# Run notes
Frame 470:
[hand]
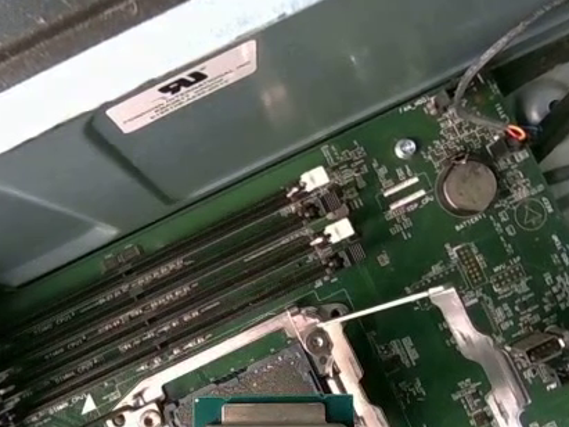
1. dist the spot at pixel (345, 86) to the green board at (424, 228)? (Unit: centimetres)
7.7
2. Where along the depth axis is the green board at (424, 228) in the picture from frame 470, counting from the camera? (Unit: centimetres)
21.8
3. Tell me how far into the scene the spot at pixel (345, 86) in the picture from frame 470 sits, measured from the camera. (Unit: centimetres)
16.5
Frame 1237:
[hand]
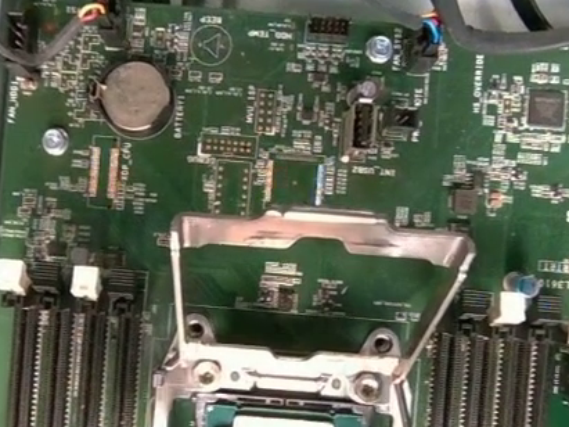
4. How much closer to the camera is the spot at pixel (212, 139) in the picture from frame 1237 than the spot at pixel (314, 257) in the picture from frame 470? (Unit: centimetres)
4.5
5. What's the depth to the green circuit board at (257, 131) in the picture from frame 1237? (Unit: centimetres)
16.6
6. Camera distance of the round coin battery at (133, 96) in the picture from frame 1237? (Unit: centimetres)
15.9
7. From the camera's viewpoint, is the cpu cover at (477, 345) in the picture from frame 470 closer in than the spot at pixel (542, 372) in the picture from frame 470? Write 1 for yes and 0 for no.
1
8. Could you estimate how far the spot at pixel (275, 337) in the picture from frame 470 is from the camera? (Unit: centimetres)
20.8
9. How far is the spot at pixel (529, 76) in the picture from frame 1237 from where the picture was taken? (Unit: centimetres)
17.5
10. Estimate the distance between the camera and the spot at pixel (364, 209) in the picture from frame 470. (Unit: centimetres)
21.7
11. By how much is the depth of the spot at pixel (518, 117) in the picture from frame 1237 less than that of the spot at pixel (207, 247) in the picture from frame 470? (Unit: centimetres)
3.7
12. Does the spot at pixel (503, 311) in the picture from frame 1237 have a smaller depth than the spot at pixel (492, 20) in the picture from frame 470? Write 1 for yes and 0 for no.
1
